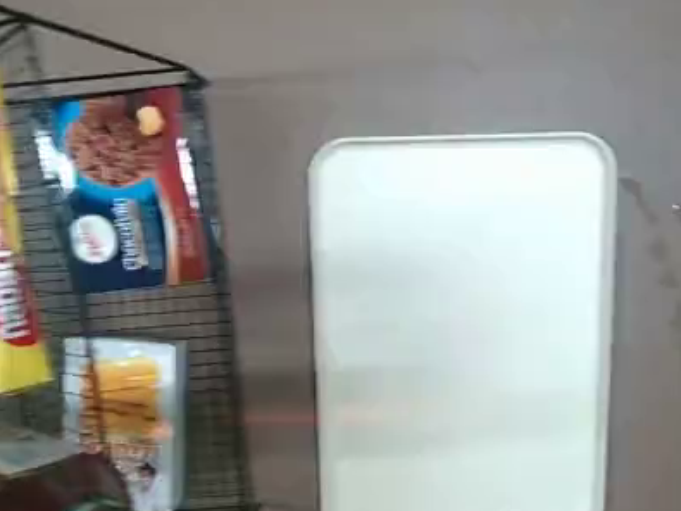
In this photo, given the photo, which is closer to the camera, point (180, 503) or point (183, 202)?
point (183, 202)

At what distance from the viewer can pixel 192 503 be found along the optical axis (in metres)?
0.63

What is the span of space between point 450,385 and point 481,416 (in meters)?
0.04

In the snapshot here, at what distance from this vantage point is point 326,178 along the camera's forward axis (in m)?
0.61

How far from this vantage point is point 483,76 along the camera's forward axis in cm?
59.5

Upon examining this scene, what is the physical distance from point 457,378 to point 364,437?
10.4 cm

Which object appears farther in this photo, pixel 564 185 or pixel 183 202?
pixel 564 185

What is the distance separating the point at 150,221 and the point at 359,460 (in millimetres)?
288

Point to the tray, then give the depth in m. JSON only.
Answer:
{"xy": [461, 334], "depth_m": 0.608}

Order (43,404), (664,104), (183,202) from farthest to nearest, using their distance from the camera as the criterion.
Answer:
(43,404) → (664,104) → (183,202)

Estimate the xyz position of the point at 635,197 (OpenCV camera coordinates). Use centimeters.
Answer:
(26.4, -5.1, 59.5)

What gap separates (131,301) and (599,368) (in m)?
0.44

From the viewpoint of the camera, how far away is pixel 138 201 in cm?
55.4

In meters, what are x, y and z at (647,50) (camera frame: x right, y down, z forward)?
(0.266, -0.176, 0.587)

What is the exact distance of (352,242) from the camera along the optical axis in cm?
60.8

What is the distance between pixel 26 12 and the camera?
2.002 ft

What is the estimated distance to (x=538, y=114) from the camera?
59.5cm

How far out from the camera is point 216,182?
0.61 meters
